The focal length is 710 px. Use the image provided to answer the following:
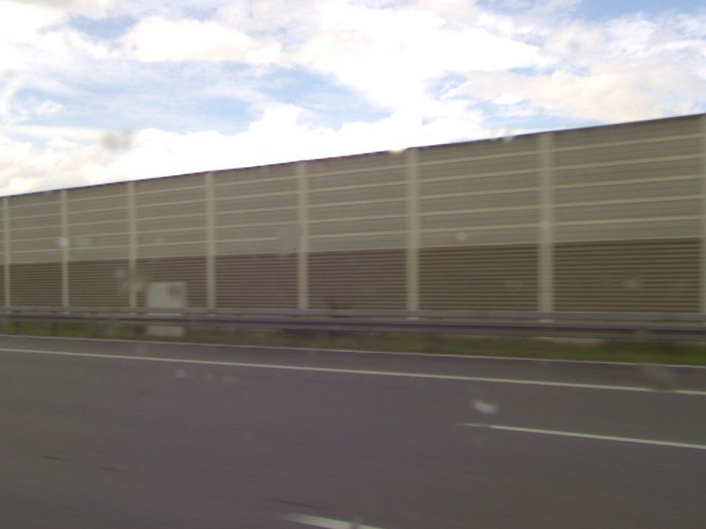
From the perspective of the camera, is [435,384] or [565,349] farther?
[565,349]

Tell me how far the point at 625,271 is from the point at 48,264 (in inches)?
913

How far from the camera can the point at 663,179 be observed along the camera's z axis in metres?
19.5

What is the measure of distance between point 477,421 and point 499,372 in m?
5.03

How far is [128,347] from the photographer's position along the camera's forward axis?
60.6 feet

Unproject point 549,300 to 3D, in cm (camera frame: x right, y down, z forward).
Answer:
(547, 99, 2063)

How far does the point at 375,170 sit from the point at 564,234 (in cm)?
617

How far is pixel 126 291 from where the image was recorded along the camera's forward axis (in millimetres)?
28109

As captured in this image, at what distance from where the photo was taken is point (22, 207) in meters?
31.4

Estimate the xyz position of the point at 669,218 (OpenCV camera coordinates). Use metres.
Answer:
(8.16, -1.13, 19.40)

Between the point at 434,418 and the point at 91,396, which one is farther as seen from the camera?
the point at 91,396

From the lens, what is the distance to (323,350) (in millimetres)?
18698

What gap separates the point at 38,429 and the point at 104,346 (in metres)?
11.9

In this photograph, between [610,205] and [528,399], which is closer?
[528,399]

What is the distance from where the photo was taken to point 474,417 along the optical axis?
861 centimetres

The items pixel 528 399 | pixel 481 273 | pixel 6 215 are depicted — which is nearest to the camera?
pixel 528 399

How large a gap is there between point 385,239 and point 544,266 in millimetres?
5044

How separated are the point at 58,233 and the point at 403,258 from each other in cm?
1638

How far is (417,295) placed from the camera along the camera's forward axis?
22.4 m

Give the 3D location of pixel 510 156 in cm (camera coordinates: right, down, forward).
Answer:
(450, -301, 2129)

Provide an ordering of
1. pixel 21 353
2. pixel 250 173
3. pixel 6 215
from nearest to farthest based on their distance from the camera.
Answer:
pixel 21 353 < pixel 250 173 < pixel 6 215

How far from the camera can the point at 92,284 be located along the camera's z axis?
2903 cm

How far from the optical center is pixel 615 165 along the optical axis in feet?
65.5
